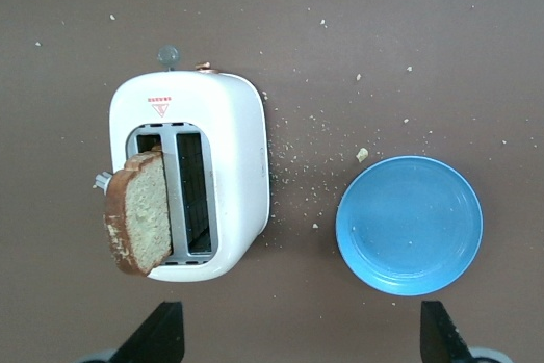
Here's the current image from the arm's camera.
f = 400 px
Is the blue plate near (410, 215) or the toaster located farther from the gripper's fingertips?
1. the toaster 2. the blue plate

2

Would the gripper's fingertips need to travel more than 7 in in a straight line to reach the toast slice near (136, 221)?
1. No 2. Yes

2

